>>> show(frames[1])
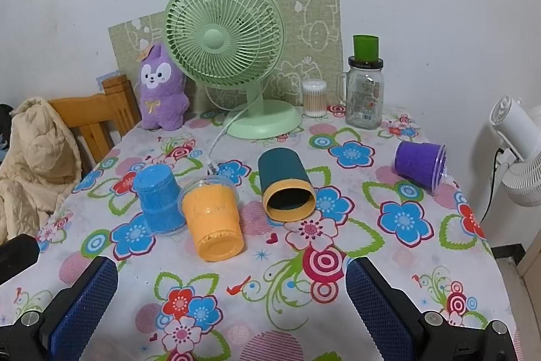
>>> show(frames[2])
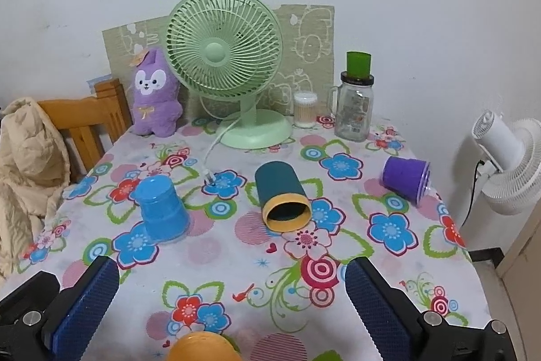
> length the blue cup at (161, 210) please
It's about 0.093 m long.
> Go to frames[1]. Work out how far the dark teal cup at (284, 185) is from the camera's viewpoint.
Roughly 0.322 m.
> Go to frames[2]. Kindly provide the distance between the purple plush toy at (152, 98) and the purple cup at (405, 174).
Somewhere around 0.555 m.
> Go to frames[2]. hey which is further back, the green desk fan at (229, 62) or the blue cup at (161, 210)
The farther one is the green desk fan.
